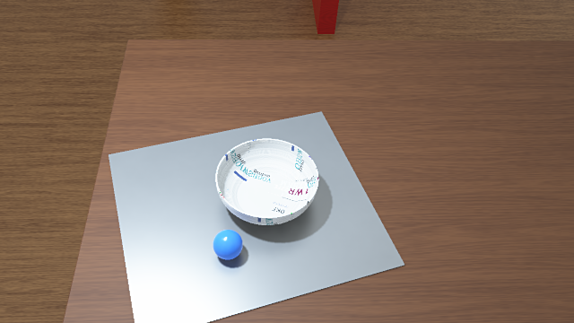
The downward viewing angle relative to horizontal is 49°.
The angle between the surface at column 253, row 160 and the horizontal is 48°.
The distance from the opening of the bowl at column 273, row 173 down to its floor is 0.05m.
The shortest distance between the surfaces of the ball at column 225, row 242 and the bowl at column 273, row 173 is 0.02m.
